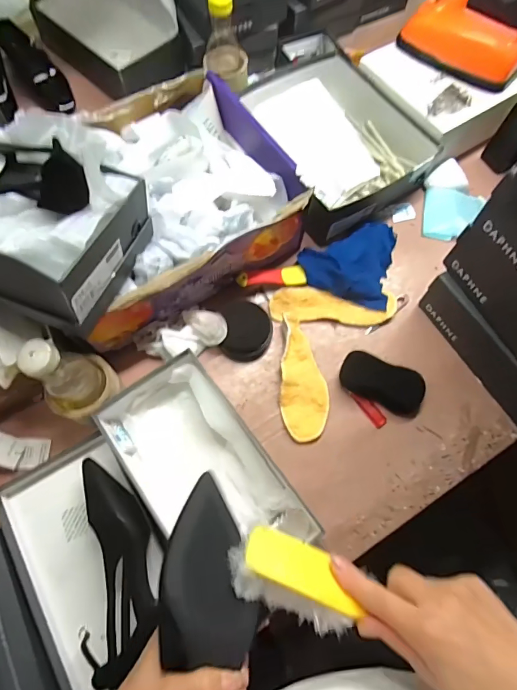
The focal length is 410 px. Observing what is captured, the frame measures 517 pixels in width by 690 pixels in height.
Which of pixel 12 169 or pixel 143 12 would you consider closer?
pixel 12 169

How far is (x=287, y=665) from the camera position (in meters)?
0.367

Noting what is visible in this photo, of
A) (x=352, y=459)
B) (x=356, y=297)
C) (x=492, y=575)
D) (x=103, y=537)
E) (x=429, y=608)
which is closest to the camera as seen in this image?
(x=429, y=608)

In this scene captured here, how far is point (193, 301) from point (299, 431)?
258 mm

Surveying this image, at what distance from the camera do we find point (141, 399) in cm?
59.9

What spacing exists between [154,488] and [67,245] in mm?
348

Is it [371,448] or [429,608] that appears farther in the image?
[371,448]

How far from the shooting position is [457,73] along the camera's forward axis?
2.396 ft

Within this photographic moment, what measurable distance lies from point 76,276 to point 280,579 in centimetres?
34.9

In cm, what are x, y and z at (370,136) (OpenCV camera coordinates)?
(22.1, -41.2, 81.3)

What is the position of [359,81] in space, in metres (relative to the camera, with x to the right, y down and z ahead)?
(0.190, -0.494, 0.771)

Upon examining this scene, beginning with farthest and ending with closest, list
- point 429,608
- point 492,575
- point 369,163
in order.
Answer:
point 492,575
point 369,163
point 429,608

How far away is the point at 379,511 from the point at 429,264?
437 mm

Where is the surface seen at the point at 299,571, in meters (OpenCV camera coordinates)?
(0.033, 0.179, 0.325)

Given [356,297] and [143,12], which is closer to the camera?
[356,297]

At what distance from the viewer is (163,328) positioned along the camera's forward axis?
622 millimetres

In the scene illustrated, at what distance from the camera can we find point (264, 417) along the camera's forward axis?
62.7 cm

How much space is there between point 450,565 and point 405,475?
883 mm

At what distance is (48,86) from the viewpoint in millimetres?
818

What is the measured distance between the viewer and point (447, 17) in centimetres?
70.2

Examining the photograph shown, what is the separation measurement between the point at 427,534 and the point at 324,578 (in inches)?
45.05

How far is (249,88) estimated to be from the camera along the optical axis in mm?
795

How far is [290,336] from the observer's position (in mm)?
651
